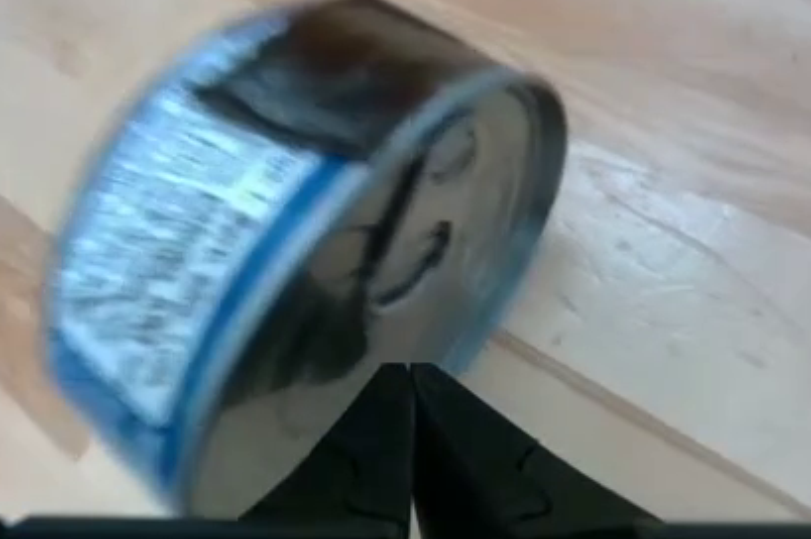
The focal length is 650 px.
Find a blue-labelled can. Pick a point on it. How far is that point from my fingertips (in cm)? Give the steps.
Where the fingertips would meet: pixel (409, 388), depth ≈ 10.9 cm
Blue-labelled can: pixel (306, 216), depth ≈ 6.4 cm
Ahead = object depth − fingertip depth = 6.4 − 10.9 = -4.5 cm
Right of the fingertips ≈ -1.5 cm
Down from the fingertips ≈ -2.5 cm
Straight-line distance = √(ahead² + right² + down²) = √((-4.5)² + (-1.5)² + (-2.5)²) = 5.4 cm
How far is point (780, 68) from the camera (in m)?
0.127
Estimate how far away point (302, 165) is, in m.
0.066
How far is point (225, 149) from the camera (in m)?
0.069
